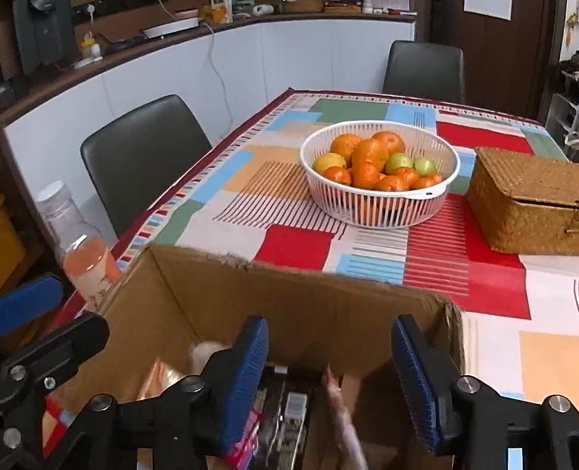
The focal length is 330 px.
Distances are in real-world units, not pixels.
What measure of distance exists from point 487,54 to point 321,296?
2.315 m

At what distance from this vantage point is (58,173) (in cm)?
78.8

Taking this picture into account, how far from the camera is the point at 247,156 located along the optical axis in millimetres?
677

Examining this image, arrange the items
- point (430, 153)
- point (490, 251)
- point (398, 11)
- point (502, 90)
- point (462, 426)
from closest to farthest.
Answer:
point (462, 426)
point (490, 251)
point (430, 153)
point (398, 11)
point (502, 90)

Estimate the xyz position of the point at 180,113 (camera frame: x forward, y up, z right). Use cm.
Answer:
(87.1, 35.3, -32.7)

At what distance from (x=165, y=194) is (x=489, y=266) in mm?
568

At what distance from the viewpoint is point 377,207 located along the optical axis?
1.404 ft

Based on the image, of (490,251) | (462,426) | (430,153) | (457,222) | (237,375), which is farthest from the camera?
(430,153)

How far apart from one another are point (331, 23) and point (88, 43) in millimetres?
1269

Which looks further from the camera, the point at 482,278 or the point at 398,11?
the point at 398,11

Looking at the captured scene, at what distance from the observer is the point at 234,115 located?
5.448 ft

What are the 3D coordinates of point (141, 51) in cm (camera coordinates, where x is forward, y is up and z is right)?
(96.6, 66.2, -56.6)

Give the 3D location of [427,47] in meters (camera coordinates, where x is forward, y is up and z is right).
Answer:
(1.282, 0.917, 0.643)

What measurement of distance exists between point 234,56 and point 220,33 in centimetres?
17.4

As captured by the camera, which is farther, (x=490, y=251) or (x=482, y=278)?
(x=490, y=251)

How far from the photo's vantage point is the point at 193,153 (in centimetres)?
89.9

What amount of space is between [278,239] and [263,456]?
0.295m

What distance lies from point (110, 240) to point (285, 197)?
809mm

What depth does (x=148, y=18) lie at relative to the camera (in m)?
1.341

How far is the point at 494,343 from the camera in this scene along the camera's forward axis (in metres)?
0.294

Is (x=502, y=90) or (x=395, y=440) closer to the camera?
(x=395, y=440)

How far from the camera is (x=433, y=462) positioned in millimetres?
144

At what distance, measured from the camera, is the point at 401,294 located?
7.43 inches
